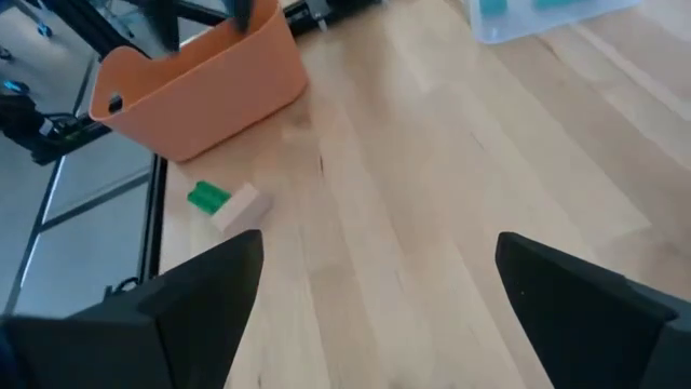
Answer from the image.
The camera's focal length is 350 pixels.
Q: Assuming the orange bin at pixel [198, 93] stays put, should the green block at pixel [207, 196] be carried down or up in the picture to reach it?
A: up
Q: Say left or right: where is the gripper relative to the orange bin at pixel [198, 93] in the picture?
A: right
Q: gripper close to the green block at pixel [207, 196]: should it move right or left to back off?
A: right
